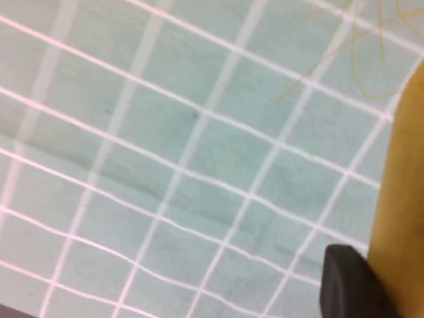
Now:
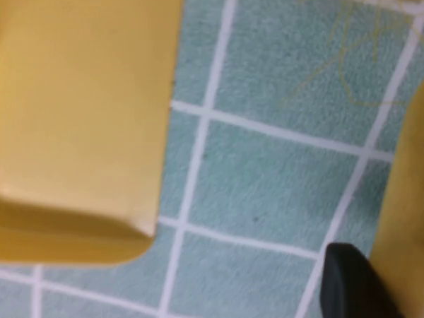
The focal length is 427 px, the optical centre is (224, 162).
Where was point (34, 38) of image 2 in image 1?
out of view
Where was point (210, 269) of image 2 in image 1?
[164, 43]
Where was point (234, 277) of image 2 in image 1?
[177, 51]
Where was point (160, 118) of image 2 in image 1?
out of view
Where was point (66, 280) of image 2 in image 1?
[68, 40]
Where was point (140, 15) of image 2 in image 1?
out of view
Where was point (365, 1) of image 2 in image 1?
out of view
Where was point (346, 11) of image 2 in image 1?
out of view
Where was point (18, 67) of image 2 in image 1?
out of view
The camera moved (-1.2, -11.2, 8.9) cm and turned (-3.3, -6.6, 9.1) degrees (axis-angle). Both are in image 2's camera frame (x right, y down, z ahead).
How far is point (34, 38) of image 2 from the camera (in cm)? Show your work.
In image 1: out of view, so can't triangulate
Depth ≈ 12.0 cm
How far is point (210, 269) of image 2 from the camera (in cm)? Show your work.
In image 1: (164, 43)
Lens distortion: small
With the camera's turn undone = (164, 43) rotated by (3.3, 6.6, -9.1) degrees = (193, 25)
Parallax in y = 25 - 269 = -244 px
Pixels from centre = 25 - 162 = -137 px
Depth = (focal length * move down - pixels from centre * move ahead) / parallax = (427 * (-11.2) - (-137) * 8.9) / (-244) = (-4782.4 - (-1219.3)) / (-244) = -3563.1 / (-244) = 14.6 cm
